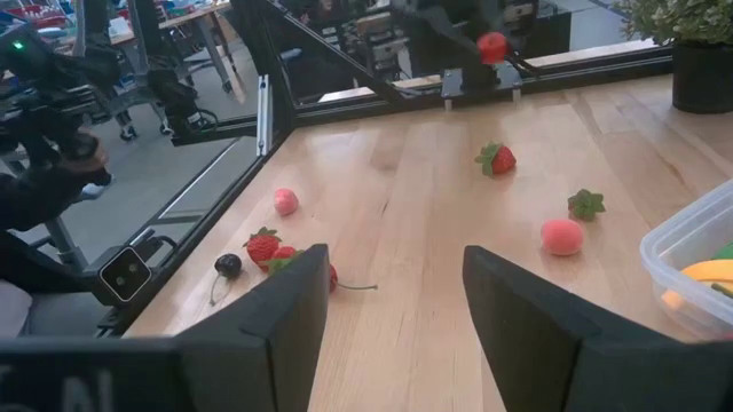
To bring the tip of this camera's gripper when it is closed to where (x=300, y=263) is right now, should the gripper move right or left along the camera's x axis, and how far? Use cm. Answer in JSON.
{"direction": "left", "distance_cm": 2.6}

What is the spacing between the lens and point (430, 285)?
1.031 ft

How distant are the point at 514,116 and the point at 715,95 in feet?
0.717

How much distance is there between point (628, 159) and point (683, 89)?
0.442 ft

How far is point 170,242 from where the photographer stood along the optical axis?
0.456 meters

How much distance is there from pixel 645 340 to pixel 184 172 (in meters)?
3.795

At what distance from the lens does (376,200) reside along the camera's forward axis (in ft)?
1.460

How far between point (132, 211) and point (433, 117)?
3114mm

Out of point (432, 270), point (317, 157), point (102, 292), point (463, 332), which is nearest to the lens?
point (463, 332)

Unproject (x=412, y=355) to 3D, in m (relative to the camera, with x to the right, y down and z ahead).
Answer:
(0.035, 0.107, 0.264)

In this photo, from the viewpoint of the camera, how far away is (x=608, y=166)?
0.392 metres

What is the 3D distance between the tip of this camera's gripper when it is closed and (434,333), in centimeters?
18.6

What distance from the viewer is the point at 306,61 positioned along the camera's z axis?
683 mm

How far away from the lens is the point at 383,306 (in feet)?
1.007

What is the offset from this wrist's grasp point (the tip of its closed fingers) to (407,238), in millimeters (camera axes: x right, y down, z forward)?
(32, 14, 264)

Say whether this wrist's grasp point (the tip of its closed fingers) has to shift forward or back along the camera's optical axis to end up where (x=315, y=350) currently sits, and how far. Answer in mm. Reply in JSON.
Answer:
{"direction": "back", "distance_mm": 23}

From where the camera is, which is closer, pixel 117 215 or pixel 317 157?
pixel 317 157

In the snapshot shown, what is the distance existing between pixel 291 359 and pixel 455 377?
0.209m

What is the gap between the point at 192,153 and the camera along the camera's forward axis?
3.796 m

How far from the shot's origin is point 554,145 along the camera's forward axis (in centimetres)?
45.1

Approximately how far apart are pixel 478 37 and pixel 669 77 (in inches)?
14.63

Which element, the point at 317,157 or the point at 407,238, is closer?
the point at 407,238

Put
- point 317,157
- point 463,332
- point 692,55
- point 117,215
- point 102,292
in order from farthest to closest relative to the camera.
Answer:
1. point 117,215
2. point 317,157
3. point 692,55
4. point 102,292
5. point 463,332

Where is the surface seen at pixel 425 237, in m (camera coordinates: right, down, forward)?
(0.061, 0.031, 0.368)

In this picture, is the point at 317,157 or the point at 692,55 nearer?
the point at 692,55

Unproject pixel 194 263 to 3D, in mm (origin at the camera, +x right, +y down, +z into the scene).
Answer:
(-198, 67, 427)

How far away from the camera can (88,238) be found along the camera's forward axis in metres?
2.732
